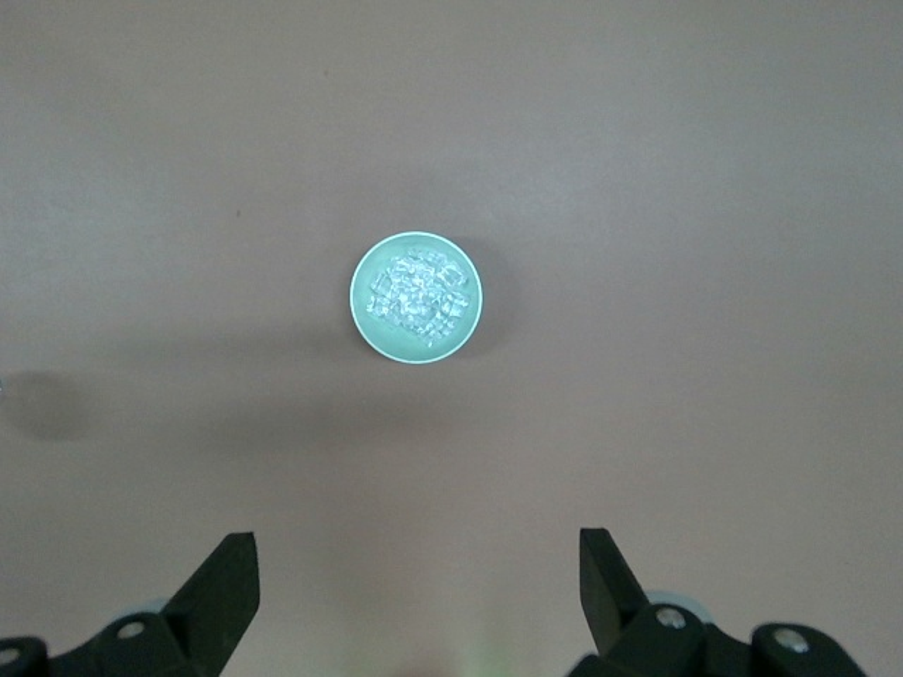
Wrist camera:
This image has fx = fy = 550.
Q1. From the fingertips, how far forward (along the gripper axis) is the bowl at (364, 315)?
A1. Approximately 42.3 cm.

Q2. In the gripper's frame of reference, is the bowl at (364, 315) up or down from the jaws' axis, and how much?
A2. Up 3.8 cm.

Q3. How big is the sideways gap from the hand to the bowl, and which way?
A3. Left 8.0 cm.

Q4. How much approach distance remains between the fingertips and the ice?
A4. Approximately 42.9 cm.

